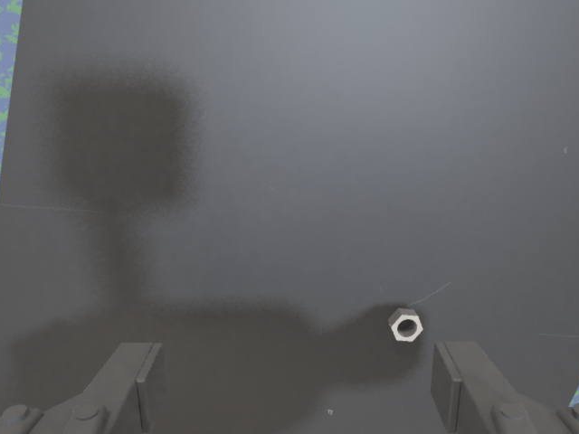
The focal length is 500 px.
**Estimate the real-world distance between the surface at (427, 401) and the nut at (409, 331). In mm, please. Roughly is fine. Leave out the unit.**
33

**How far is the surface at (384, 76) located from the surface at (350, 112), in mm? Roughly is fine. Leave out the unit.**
14

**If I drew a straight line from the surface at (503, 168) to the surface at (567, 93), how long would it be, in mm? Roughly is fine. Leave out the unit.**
29

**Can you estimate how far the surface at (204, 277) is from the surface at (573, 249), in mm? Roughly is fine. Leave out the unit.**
125

